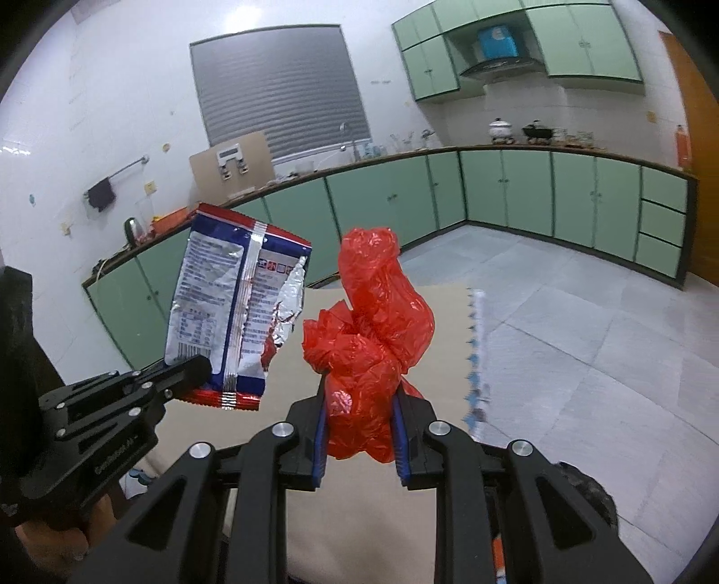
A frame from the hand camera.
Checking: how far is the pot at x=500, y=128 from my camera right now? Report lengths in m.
1.84
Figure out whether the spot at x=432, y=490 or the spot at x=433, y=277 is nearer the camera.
spot at x=432, y=490
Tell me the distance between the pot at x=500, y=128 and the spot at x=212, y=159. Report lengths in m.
2.35
